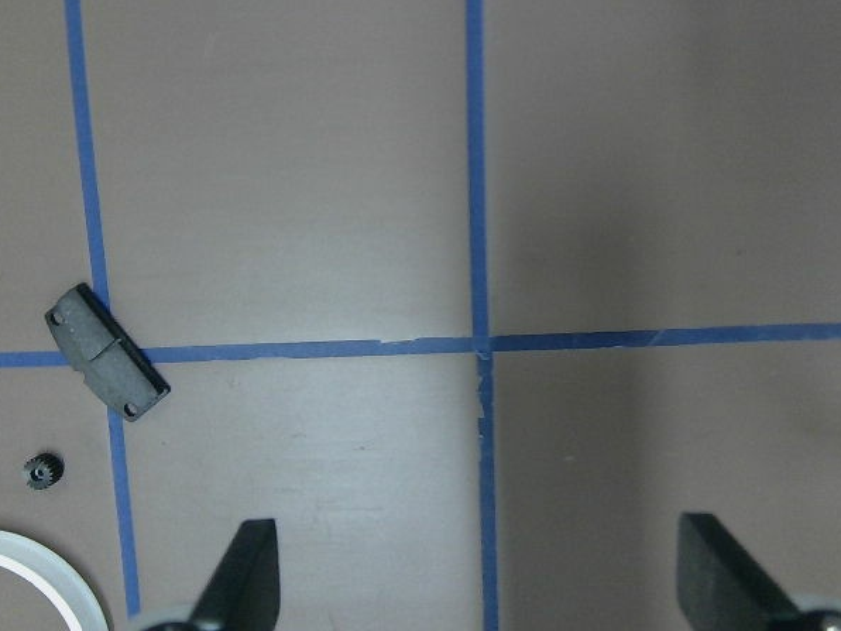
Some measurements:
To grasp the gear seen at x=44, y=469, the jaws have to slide left.
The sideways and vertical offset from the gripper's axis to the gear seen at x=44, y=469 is 0.260 m to the left and 0.085 m down.
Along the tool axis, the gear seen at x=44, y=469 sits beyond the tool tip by 0.254 m.
